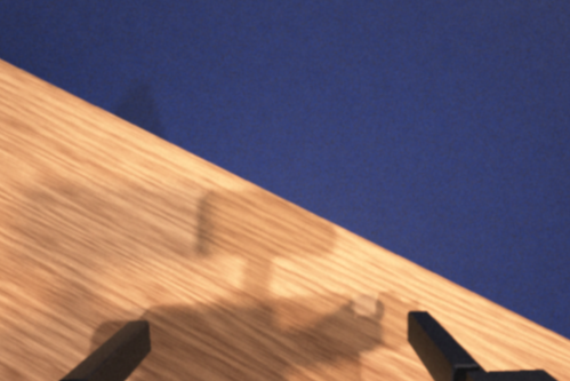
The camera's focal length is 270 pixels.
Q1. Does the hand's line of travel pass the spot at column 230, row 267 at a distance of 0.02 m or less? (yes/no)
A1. no

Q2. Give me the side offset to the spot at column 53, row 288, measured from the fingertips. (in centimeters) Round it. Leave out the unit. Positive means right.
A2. -11

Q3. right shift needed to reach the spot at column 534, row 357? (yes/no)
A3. yes

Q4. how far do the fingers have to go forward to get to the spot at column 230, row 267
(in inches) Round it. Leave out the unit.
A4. 1

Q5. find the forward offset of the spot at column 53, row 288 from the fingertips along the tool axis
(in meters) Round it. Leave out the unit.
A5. 0.02

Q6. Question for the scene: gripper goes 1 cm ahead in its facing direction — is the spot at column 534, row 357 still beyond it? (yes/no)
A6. yes

